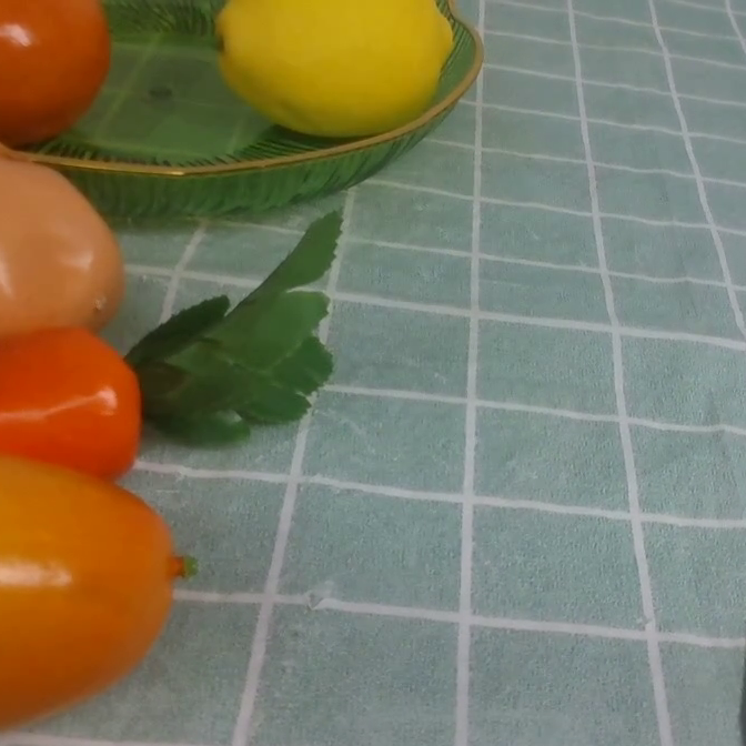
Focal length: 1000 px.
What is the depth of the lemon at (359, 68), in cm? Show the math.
Physical size ≈ 8.1 cm
Edges: (221, 68), (441, 68)
Apparent size = 441 − 221 = 220 px
Depth = focal length × physical size ÷ apparent size = 1000 × 8.1 ÷ 220 = 36.8 cm
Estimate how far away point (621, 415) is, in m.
0.312
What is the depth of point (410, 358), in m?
0.318
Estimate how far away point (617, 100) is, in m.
0.471
